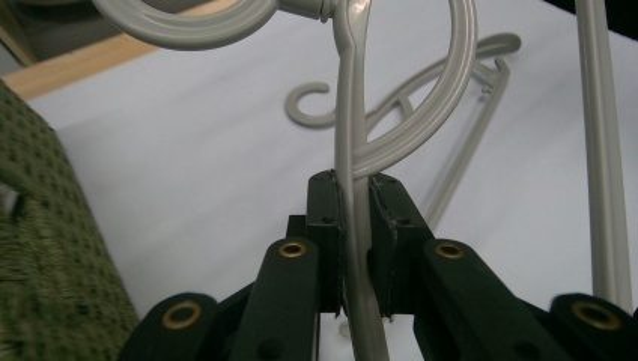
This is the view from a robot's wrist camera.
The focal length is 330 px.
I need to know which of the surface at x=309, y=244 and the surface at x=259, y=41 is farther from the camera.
the surface at x=259, y=41
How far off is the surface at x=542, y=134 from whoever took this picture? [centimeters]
Around 32.3 cm.
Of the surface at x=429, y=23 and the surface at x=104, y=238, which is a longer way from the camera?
The surface at x=429, y=23 sits farther back.
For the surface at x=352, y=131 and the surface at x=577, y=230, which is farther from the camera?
My answer is the surface at x=577, y=230.
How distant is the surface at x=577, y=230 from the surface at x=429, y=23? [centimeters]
approx 30.6 cm
